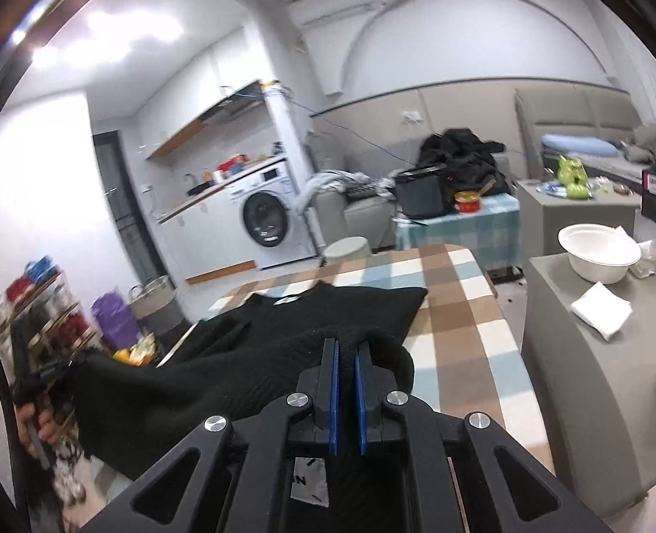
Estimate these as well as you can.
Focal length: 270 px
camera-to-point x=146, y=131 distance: 2.29 meters
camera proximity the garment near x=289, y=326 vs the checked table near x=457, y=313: the checked table
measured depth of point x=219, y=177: 2.44 meters
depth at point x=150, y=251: 2.52 meters
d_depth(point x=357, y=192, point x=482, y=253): 1.00 meters
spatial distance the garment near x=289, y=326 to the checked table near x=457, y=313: 0.32 meters
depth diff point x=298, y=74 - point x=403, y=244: 0.97 meters
